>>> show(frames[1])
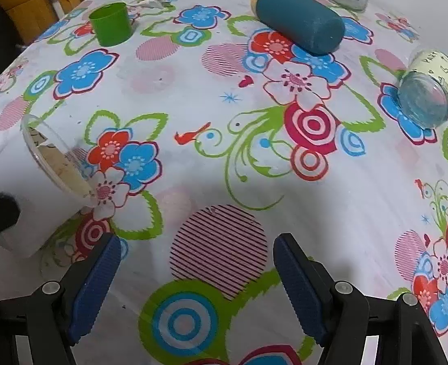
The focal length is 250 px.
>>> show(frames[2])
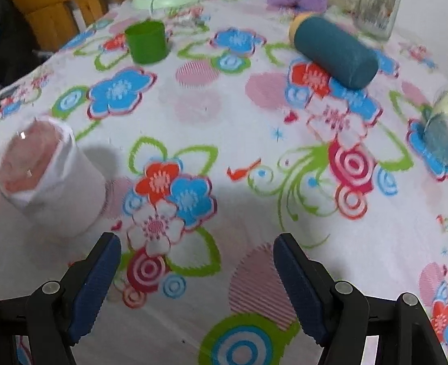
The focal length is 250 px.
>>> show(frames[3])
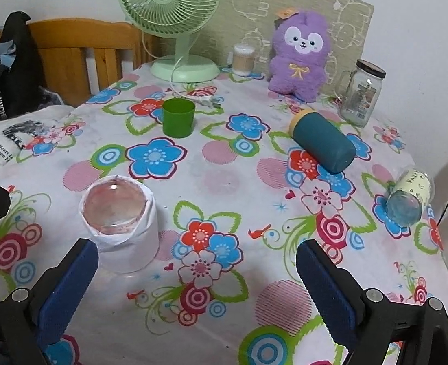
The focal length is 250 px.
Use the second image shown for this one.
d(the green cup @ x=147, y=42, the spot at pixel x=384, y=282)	33.4 cm
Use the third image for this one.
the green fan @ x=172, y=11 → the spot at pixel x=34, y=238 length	44.4 cm
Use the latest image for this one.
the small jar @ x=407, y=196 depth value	27.9 cm
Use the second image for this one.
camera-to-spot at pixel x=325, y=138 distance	21.3 cm
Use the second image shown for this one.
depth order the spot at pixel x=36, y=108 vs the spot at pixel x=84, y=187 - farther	The spot at pixel x=36, y=108
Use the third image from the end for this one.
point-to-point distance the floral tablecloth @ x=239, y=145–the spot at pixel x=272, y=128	3.1 cm
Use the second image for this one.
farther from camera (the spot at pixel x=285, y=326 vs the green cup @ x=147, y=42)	The green cup @ x=147, y=42
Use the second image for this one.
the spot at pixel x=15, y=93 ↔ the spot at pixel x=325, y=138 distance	43.5 cm
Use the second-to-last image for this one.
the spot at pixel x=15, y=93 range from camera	27.5 cm
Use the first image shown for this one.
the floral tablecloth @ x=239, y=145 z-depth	18.3 cm
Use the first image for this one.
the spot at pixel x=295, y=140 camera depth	18.4 cm
